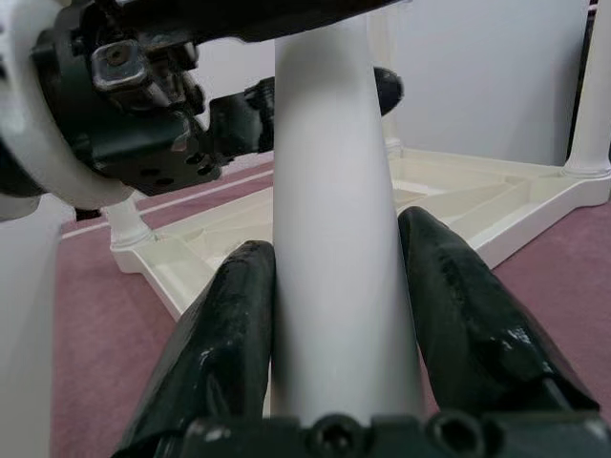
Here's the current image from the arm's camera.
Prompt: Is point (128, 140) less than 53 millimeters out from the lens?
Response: no

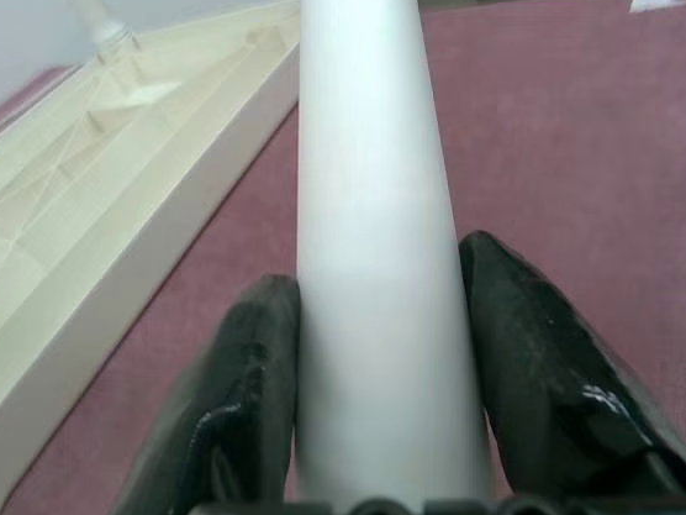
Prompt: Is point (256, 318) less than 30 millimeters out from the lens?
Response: no

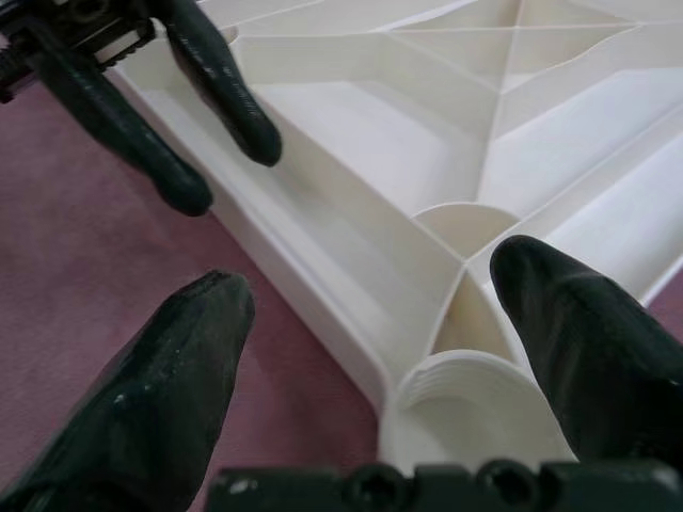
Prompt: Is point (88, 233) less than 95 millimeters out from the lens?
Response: no

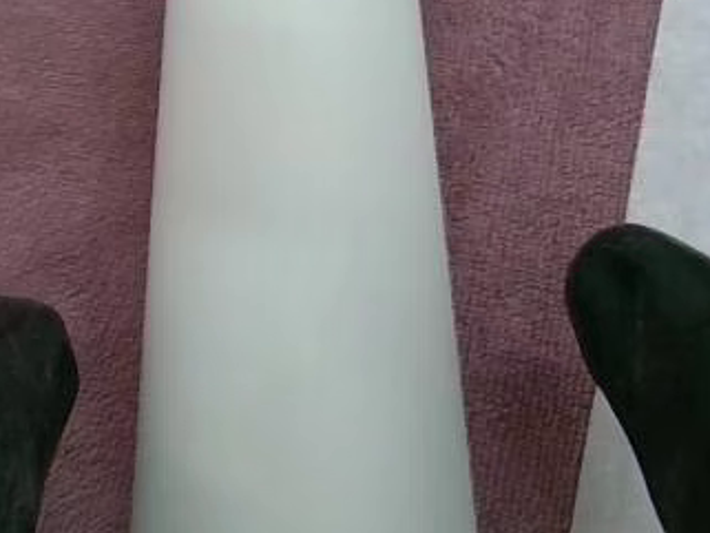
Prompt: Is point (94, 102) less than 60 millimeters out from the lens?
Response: no

